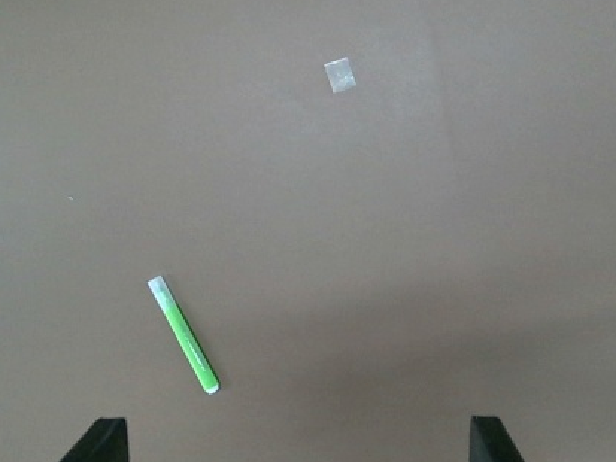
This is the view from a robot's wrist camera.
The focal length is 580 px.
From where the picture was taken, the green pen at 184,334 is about 59.5 centimetres away.
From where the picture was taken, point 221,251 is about 58.9 centimetres away.
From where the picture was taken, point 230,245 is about 58.7 centimetres away.
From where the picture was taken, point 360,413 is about 59.1 centimetres away.
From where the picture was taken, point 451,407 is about 57.9 centimetres away.
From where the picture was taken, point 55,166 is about 60.0 centimetres away.
